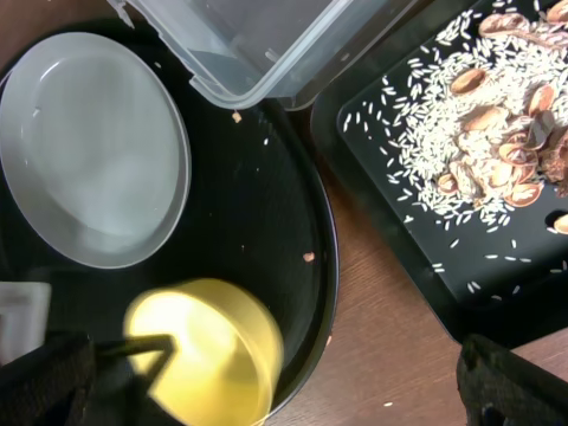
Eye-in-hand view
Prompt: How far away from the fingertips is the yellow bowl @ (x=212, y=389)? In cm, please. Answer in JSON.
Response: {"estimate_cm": 25.7}

